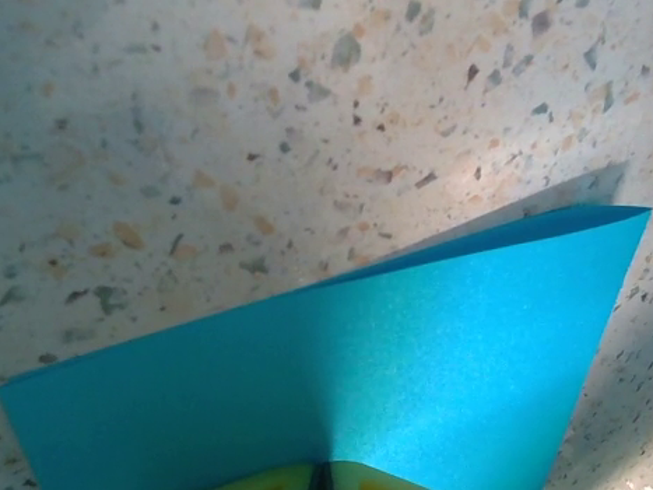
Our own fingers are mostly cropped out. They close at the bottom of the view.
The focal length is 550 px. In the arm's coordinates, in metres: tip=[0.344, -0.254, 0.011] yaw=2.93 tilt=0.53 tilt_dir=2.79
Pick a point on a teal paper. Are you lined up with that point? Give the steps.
Teal paper: pixel (429, 366)
Where the gripper would land: (315, 484)
Offset right in the image ≈ 0.019 m
Offset up in the image ≈ 0.020 m
Image right, in the arm's axes = (cos(yaw), sin(yaw)) = (cos(2.93), sin(2.93)) = (-0.978, 0.210)
Image up, in the arm's axes = (-sin(yaw), cos(yaw)) = (-0.210, -0.978)
Move = offset right × image right + offset up × image up = 0.019 × (-0.978, 0.210) + 0.020 × (-0.210, -0.978) = (-0.023, -0.016) m
Target = tip + move = (0.344, -0.254) + (-0.023, -0.016) = (0.321, -0.270) m
Length of the move = √((-0.023)² + (-0.016)²) = 0.028 m
Lined up (within 0.02 m)? 0.028 ≥ 0.02, so no
